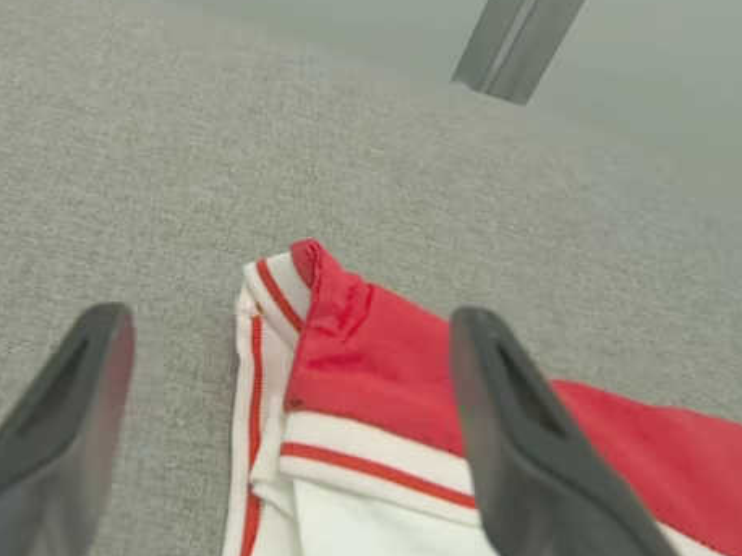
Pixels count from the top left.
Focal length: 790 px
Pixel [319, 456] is 20 millimetres above the tabletop.
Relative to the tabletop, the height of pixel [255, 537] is 0 millimetres.
